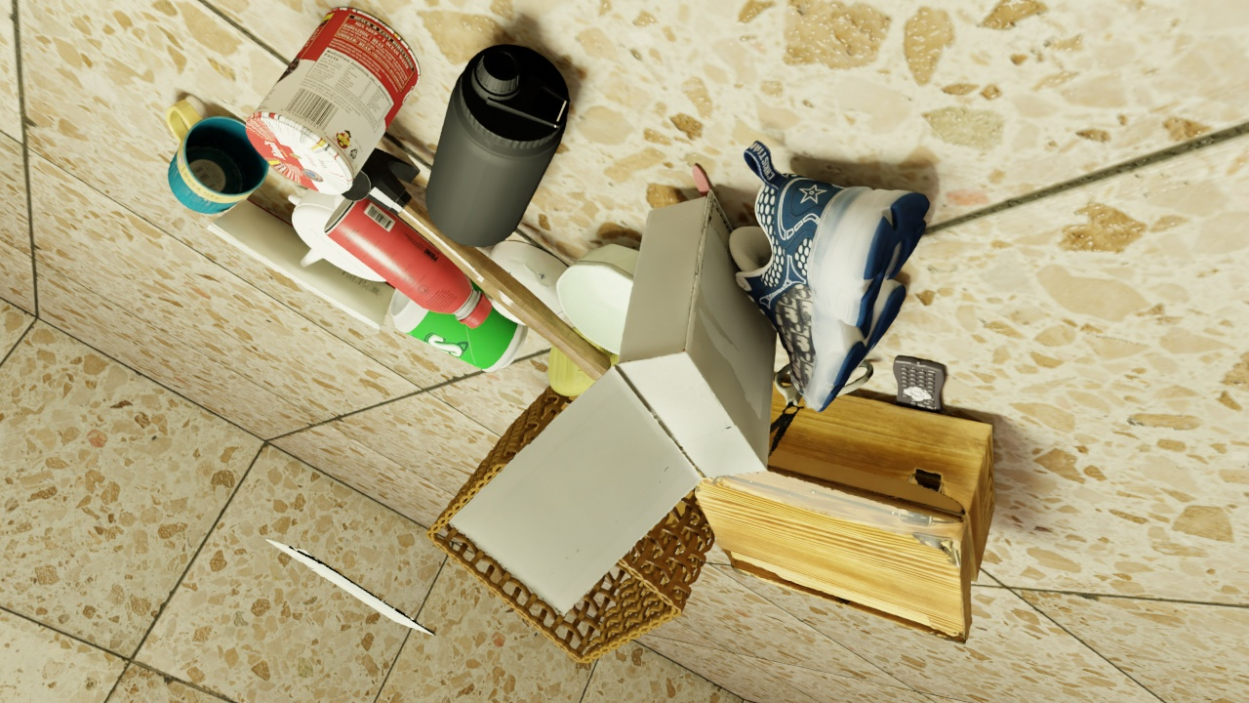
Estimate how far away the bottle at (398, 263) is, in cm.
89.1
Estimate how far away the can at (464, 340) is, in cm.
100.8
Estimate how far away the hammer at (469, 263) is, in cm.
84.2
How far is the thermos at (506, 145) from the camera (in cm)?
69.4
